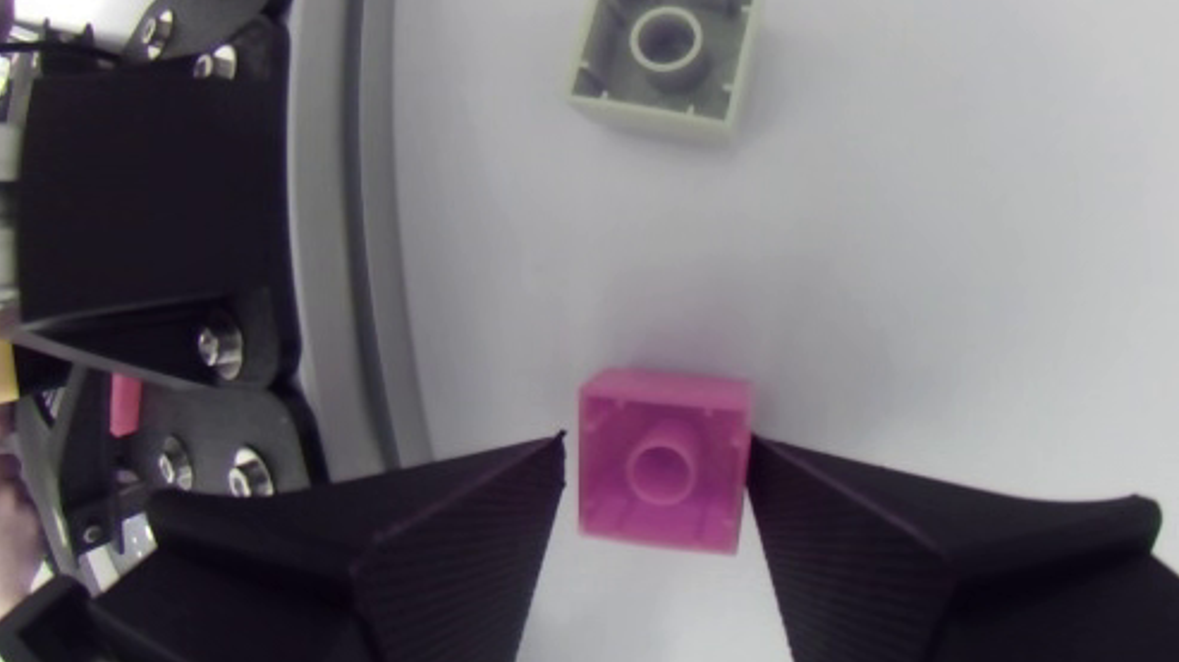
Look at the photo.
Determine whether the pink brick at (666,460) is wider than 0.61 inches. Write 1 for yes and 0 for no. 1
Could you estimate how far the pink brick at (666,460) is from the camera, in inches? 4.5
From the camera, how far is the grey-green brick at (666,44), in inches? 3.8
